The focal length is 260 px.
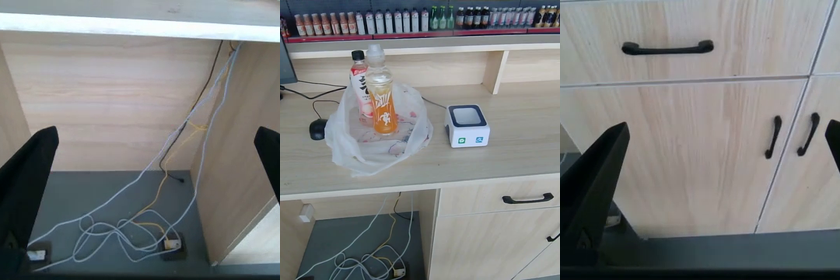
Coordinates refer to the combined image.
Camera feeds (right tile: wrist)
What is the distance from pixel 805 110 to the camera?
0.485 metres

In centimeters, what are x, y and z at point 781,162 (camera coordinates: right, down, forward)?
(20.5, 5.5, 63.3)

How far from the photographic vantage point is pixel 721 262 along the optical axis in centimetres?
103.4

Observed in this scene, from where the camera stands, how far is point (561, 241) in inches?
2.67

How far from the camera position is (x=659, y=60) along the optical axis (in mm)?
378

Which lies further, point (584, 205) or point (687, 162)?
point (687, 162)

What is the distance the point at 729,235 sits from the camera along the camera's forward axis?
3.597 ft

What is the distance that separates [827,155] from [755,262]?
24.07 inches

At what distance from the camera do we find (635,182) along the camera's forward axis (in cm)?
69.1

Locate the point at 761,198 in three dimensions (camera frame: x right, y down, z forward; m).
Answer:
(0.197, 0.182, 0.801)

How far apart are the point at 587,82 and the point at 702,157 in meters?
0.292

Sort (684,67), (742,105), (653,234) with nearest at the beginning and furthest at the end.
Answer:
(684,67) → (742,105) → (653,234)

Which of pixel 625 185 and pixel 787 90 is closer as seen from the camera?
pixel 787 90

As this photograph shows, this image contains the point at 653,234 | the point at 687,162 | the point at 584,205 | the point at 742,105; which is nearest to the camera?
the point at 584,205

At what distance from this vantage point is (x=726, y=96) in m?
0.443

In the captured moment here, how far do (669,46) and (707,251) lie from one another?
0.928 metres

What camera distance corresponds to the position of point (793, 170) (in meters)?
0.671

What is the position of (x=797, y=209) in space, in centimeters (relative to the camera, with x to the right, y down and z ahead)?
(34.6, 24.1, 88.8)

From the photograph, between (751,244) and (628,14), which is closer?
(628,14)

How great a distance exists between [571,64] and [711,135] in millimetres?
277

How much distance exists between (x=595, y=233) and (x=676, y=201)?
0.728 metres

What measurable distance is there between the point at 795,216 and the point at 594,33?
34.88 inches

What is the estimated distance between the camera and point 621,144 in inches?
4.69
